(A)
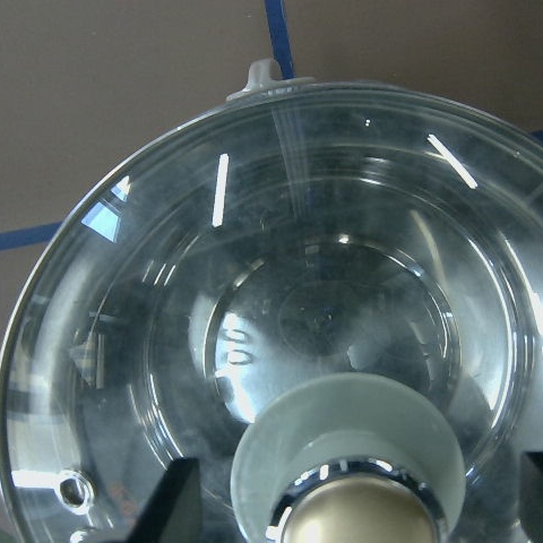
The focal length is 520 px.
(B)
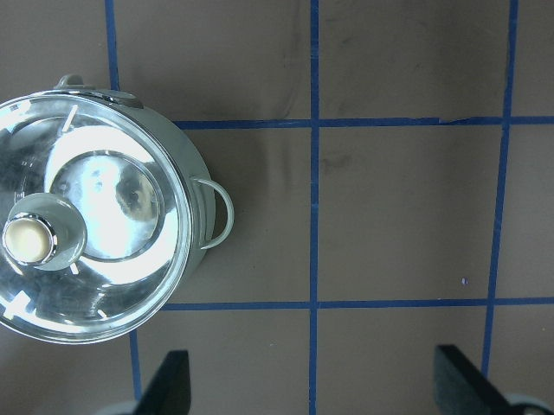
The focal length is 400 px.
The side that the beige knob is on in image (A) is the right.
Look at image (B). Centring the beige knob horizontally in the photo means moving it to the right.
